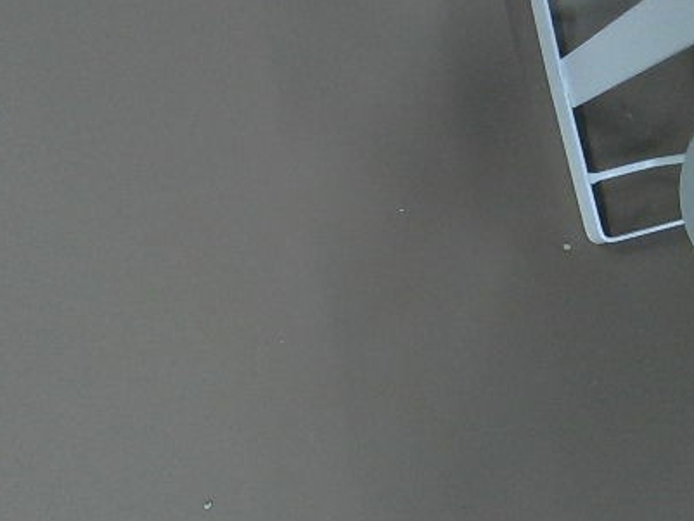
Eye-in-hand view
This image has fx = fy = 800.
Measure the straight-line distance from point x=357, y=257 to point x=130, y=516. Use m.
My estimate is 0.142 metres.
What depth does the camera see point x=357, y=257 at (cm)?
Looks like 33.5 centimetres.
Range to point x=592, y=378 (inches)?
Looks like 13.5 inches.
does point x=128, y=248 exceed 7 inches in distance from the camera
yes
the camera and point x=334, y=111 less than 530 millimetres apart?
yes
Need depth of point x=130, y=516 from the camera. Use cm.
32.4 centimetres from the camera.
